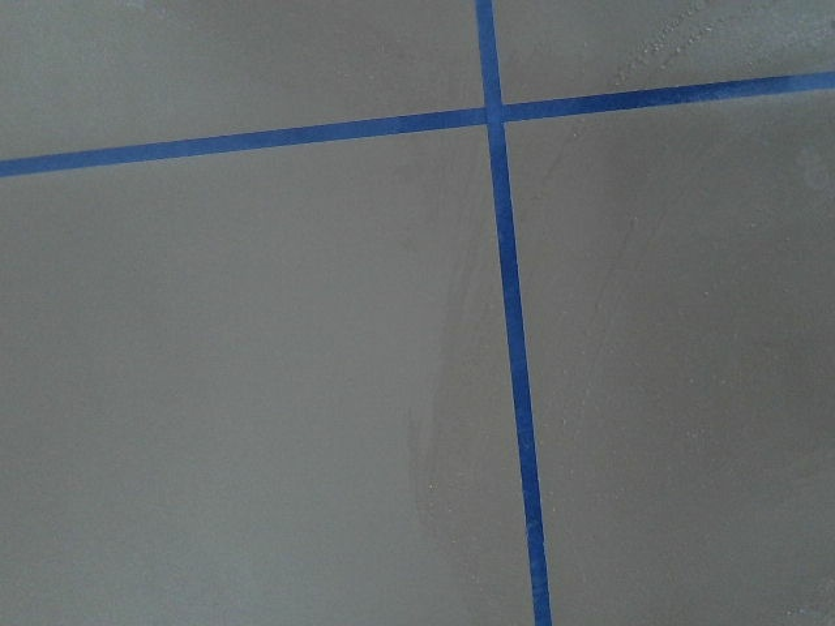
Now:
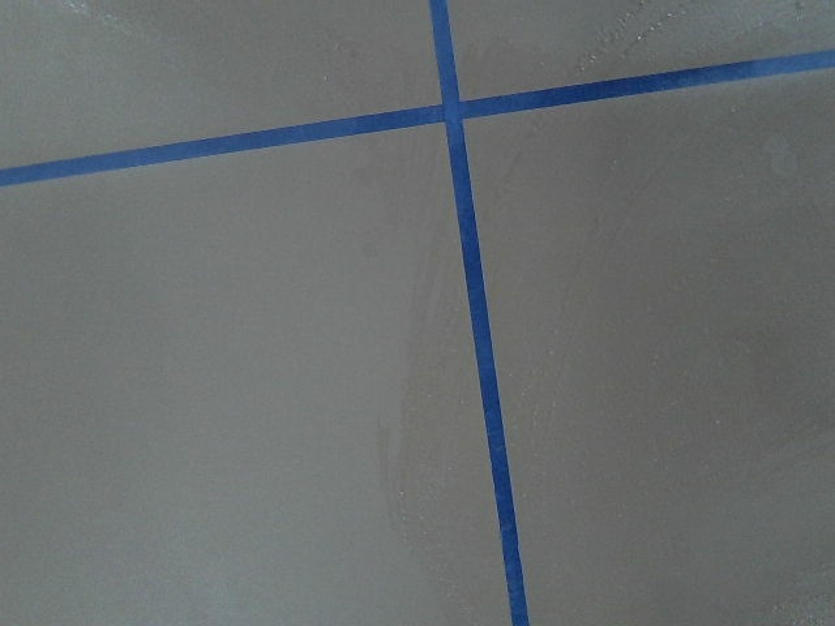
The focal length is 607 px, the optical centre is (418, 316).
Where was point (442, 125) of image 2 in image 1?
[484, 127]
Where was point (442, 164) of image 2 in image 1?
[483, 165]
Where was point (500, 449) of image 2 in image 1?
[529, 446]
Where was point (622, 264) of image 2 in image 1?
[655, 268]
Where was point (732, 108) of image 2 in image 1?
[767, 121]
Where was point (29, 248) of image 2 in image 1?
[74, 232]
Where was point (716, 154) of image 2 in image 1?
[750, 165]
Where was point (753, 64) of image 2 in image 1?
[788, 79]
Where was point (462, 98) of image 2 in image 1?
[504, 102]
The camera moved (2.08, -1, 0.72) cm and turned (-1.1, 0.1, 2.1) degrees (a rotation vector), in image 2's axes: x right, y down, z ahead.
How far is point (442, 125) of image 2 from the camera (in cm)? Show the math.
Same point in image 1: (484, 127)
Lens distortion: small
Corrected for the turn = (484, 127) rotated by (1.1, -0.1, -2.1) degrees = (476, 112)
Disparity in x = 476 - 442 = 34 px
Pixels from centre = 476 - 418 = 58 px
Depth = (focal length * move right - pixels from centre * move ahead) / disparity = (607 * 2.08 - 58 * 0.72) / 34 = (1262.56 - 41.76) / 34 = 1220.8 / 34 = 35.9 cm
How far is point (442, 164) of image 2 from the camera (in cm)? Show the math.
Same point in image 1: (483, 165)
Lens distortion: small
Corrected for the turn = (483, 165) rotated by (1.1, -0.1, -2.1) degrees = (476, 150)
Disparity in x = 476 - 442 = 34 px
Pixels from centre = 476 - 418 = 58 px
Depth = (focal length * move right - pixels from centre * move ahead) / disparity = (607 * 2.08 - 58 * 0.72) / 34 = (1262.56 - 41.76) / 34 = 1220.8 / 34 = 35.9 cm
